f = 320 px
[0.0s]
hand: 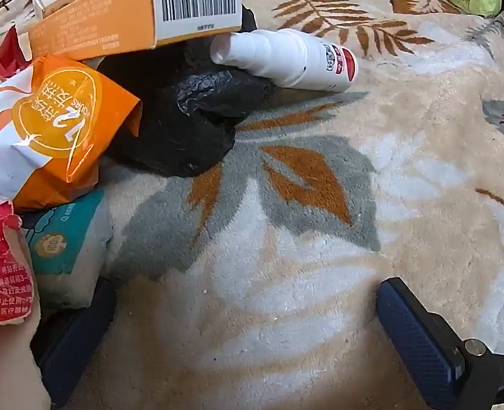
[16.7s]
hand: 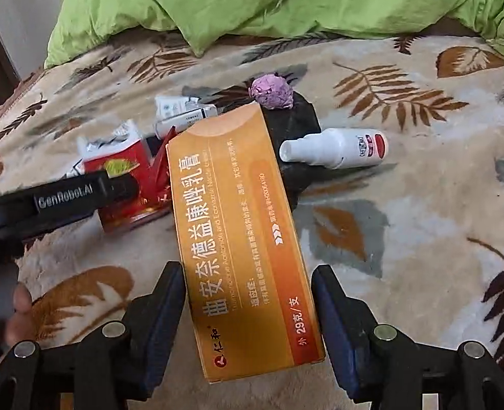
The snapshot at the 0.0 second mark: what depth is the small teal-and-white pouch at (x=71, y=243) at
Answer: 0.089 m
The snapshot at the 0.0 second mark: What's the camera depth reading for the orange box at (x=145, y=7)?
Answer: 0.070 m
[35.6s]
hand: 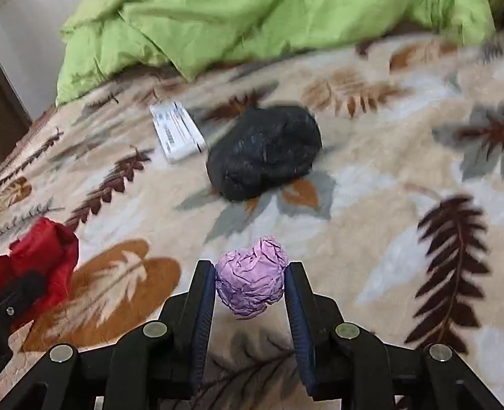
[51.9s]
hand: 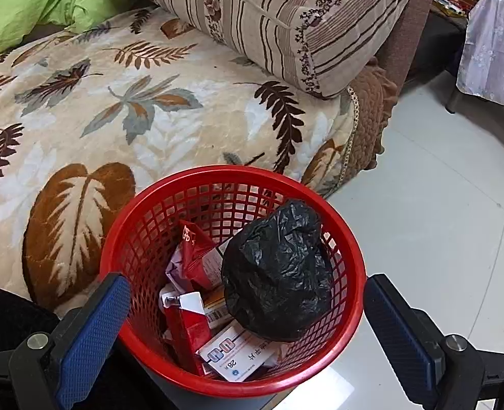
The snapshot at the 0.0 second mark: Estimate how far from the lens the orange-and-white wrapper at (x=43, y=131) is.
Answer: 0.078 m
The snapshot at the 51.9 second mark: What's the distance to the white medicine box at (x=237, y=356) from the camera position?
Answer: 0.264 m
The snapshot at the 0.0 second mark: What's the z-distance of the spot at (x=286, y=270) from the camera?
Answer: 0.113 m
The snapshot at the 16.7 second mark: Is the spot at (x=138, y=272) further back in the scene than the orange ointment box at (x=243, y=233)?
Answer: yes
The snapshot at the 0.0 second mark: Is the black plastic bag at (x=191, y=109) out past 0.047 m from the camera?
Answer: yes
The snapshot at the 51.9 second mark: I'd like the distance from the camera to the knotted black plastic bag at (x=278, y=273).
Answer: 0.233 m
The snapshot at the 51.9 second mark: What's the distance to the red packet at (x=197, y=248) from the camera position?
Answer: 0.314 m
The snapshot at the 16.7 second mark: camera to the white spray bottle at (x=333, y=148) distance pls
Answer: 0.206 m
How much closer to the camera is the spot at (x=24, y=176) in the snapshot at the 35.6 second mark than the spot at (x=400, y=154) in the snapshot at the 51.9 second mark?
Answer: 0.619 m
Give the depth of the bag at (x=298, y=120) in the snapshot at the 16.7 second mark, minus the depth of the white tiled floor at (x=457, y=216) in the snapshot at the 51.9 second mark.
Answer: -0.693 m
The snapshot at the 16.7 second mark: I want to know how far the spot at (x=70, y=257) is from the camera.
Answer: 0.227 m
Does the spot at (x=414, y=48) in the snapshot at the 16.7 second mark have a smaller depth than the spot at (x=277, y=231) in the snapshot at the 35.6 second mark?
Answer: no
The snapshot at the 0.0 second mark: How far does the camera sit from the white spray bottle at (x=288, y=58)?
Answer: 0.126 m
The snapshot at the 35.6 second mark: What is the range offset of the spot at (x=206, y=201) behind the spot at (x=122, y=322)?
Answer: 0.088 m
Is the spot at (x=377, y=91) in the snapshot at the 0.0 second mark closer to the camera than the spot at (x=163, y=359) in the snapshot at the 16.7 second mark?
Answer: no
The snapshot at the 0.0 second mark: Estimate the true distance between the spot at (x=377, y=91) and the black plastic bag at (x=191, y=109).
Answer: 0.128 m
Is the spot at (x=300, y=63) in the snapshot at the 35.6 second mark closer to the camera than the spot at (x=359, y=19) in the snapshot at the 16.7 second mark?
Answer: no
